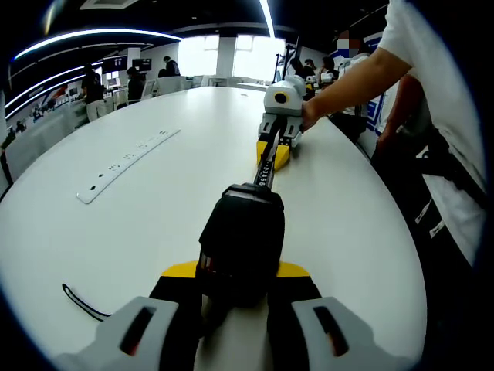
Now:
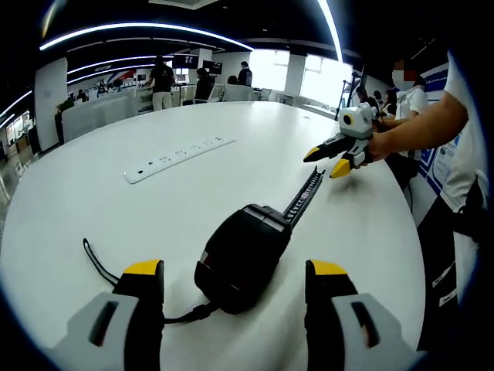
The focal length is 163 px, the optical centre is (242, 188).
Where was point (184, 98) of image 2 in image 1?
[118, 102]
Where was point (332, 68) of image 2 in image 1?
[264, 44]
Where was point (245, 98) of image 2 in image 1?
[178, 88]
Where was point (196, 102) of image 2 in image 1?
[130, 103]
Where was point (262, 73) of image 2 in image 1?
[193, 60]
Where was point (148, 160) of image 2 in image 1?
[98, 173]
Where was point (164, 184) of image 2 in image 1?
[120, 194]
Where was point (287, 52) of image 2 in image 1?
[217, 36]
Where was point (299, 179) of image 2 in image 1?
[255, 154]
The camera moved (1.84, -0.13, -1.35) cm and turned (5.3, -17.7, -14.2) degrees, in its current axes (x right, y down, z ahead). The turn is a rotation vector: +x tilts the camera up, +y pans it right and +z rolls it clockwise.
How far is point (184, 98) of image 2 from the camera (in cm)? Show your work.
In image 1: (118, 102)
Lens distortion: too large to triangulate
Depth by eye ≈ 332.9 cm
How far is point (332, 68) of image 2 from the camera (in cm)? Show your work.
In image 1: (264, 44)
Lens distortion: too large to triangulate
Depth by eye ≈ 351.6 cm
